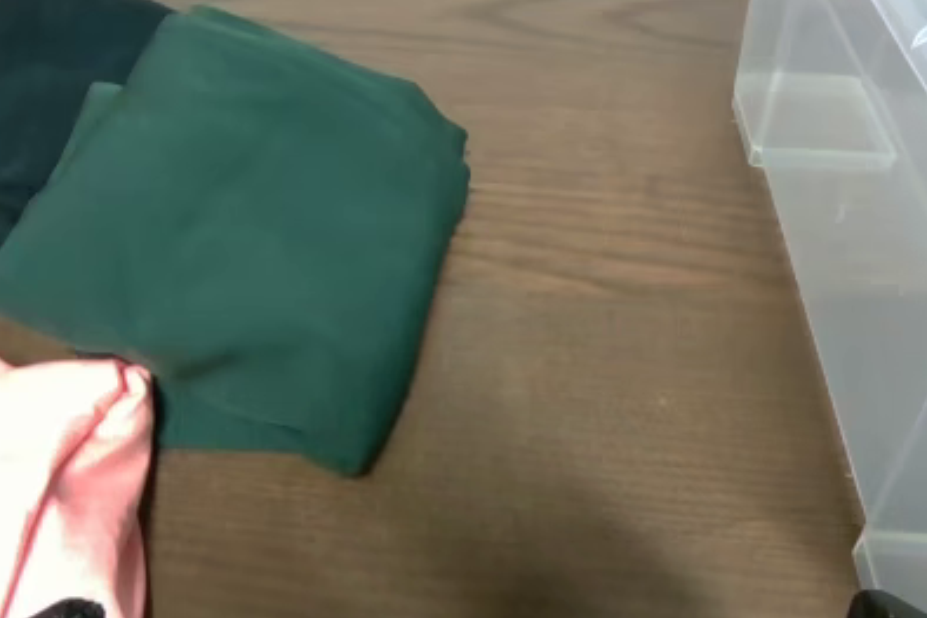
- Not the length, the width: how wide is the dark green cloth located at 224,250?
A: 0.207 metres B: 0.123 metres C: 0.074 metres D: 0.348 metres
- B: 0.123 metres
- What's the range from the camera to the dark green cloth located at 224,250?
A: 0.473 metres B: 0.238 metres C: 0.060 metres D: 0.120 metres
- B: 0.238 metres
